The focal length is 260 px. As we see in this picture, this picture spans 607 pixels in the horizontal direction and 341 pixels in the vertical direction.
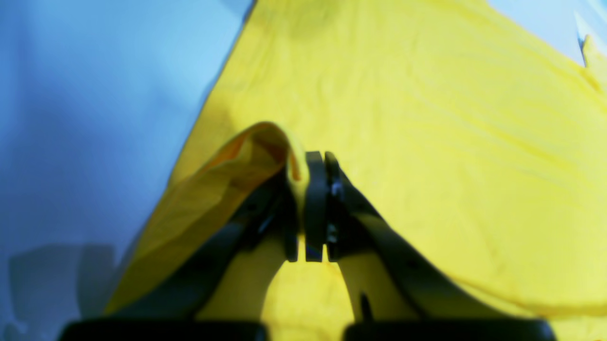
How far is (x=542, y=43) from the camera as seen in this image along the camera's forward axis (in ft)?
1.007

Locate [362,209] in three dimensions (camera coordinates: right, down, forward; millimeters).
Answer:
(17, 12, 84)

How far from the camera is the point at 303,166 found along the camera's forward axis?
9.9 centimetres

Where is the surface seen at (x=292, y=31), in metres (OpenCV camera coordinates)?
(-0.013, -0.114, 0.206)

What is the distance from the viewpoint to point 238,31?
0.192m

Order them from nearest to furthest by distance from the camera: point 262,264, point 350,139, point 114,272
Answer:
point 262,264 < point 114,272 < point 350,139

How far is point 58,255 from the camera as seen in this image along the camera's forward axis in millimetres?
131

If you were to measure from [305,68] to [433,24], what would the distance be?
0.507 feet

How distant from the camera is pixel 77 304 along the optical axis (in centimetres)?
12.8

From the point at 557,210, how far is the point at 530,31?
0.219 metres

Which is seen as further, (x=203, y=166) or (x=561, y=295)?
(x=561, y=295)

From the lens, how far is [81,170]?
0.144m

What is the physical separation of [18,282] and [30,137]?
3.03 inches

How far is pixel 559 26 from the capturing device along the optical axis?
333 mm

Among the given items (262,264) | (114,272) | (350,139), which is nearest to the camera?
(262,264)

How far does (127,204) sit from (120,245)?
23mm

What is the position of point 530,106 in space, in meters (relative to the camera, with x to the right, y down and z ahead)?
(0.235, -0.071, 0.269)

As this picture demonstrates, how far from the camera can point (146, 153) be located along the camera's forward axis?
15.4 centimetres

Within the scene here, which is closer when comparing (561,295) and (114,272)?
(114,272)

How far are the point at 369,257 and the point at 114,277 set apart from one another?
0.140 metres

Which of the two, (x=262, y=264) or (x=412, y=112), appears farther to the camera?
(x=412, y=112)

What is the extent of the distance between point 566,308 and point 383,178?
8.10 inches

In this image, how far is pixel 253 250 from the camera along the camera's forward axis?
0.245 feet
